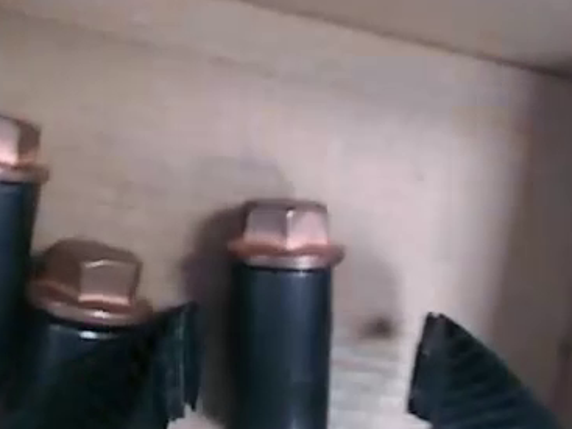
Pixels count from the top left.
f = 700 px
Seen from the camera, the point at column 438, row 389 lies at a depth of 0.102m.
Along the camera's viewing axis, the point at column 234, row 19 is 0.118m out.
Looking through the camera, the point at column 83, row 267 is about 0.101m away.
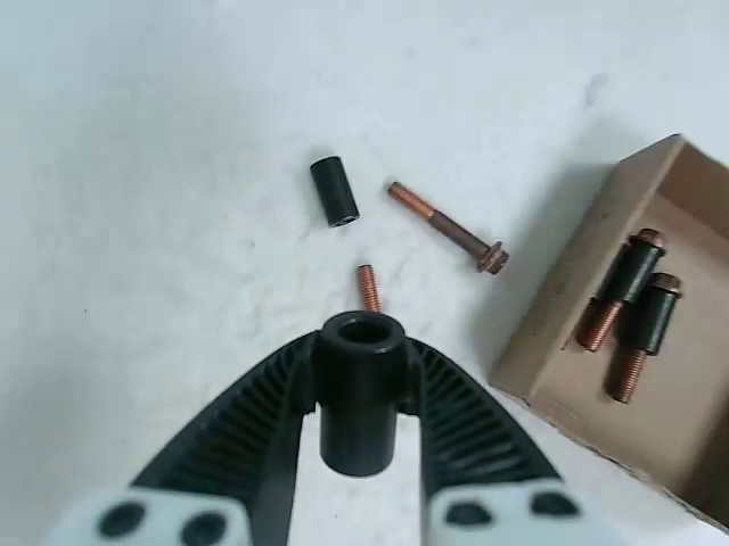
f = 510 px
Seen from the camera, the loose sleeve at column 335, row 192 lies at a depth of 0.262m.
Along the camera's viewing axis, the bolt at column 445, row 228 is 0.273m out.
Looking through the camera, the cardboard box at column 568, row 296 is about 0.249m away.
